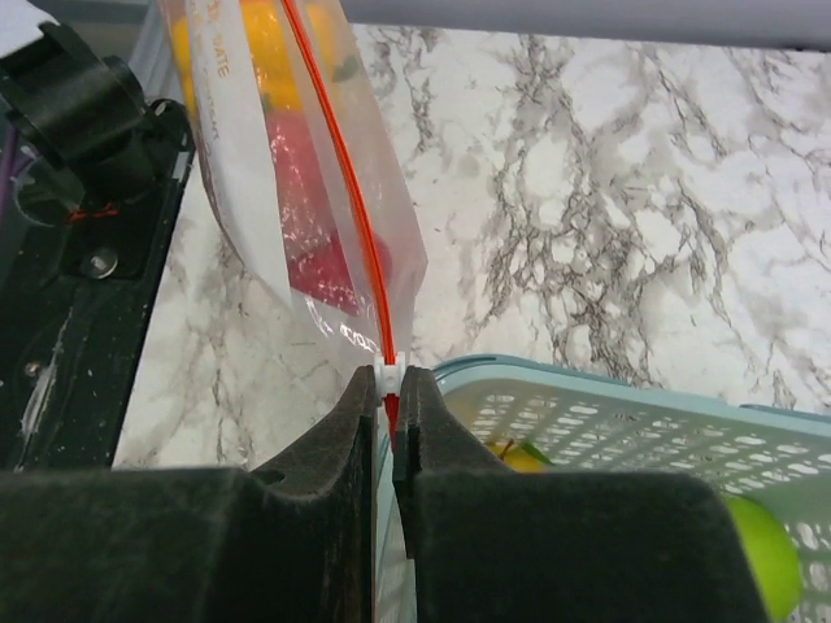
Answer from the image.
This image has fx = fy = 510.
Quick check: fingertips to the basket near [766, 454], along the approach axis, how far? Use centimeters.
3.2 cm.

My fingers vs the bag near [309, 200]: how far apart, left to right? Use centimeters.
Left: 2.8 cm.

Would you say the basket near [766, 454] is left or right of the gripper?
Right.

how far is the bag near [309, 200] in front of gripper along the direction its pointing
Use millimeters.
55 mm.

